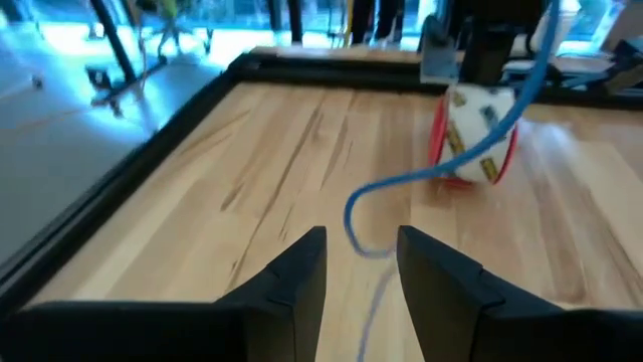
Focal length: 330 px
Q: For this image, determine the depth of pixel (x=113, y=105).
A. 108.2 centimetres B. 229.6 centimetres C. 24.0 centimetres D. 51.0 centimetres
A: B
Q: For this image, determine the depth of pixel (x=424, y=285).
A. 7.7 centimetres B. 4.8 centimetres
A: A
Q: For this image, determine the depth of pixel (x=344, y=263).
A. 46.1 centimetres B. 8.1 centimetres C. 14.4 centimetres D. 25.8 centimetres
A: D
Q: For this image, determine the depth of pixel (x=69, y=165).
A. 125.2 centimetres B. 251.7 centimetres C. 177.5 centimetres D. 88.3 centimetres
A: C
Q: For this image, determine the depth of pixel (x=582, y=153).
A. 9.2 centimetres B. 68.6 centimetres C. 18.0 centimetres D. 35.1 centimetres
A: D
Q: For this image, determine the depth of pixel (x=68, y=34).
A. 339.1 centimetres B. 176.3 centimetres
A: A
